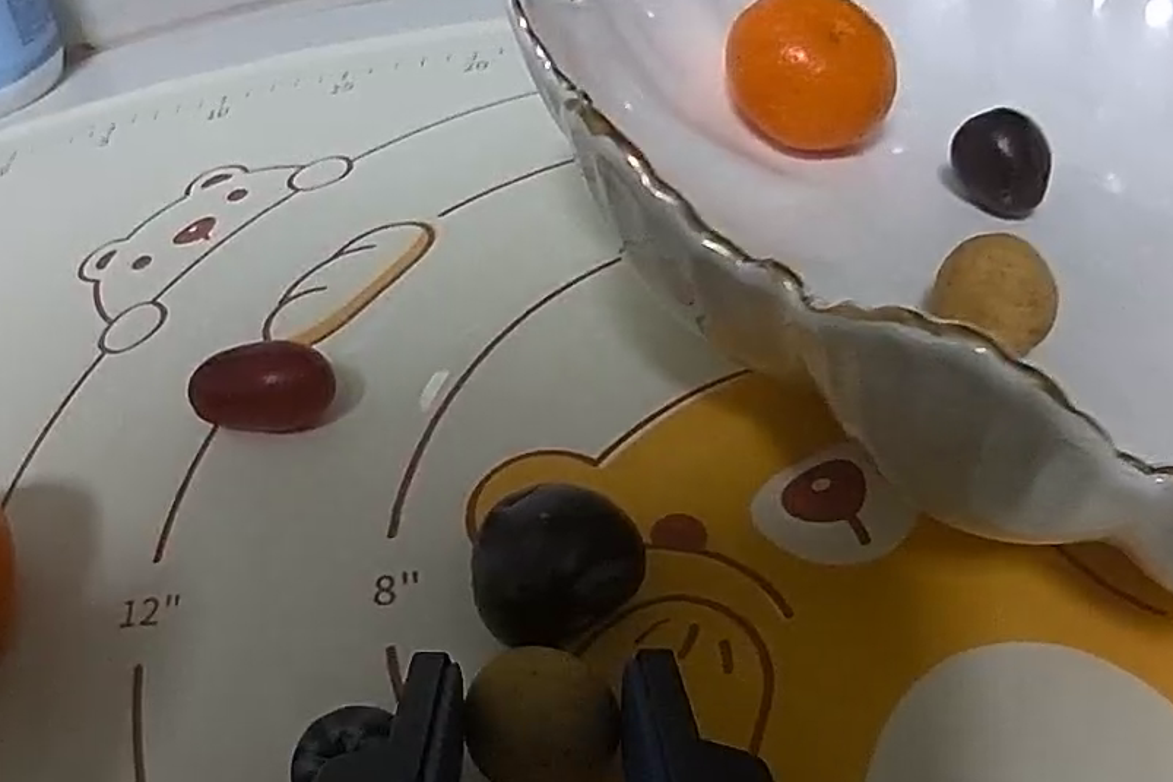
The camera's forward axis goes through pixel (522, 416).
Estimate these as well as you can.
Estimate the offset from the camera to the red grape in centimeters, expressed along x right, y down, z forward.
(-5.8, -1.2, 18.4)

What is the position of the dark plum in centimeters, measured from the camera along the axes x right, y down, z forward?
(0.3, 1.9, 13.9)

